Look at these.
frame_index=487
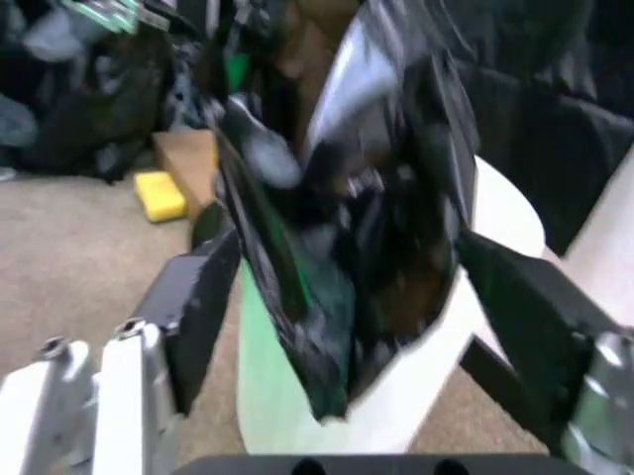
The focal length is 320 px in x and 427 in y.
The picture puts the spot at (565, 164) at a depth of 34.6 centimeters.
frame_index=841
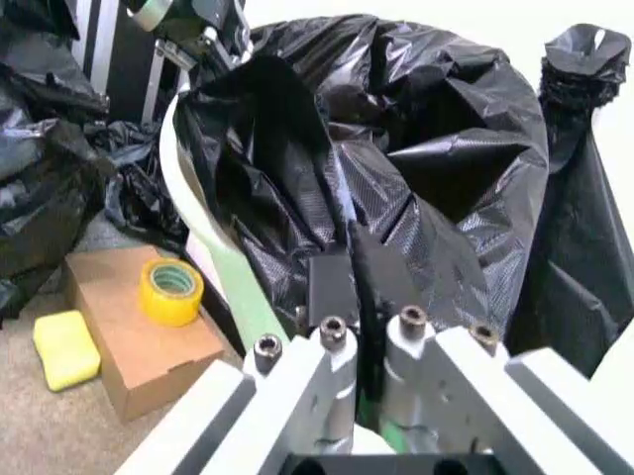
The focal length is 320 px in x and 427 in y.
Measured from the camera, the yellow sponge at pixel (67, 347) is 52.6 centimeters away.
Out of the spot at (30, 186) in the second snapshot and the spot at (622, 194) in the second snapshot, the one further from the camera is the spot at (30, 186) in the second snapshot.
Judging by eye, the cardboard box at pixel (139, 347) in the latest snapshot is 55.3 centimeters from the camera.
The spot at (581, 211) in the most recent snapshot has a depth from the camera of 34.2 centimeters.
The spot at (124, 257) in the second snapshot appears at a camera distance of 69.8 centimeters.
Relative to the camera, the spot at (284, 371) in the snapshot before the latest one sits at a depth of 26.3 centimeters.
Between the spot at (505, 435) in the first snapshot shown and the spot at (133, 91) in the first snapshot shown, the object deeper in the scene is the spot at (133, 91) in the first snapshot shown.
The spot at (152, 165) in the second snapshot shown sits 101.5 centimeters from the camera.
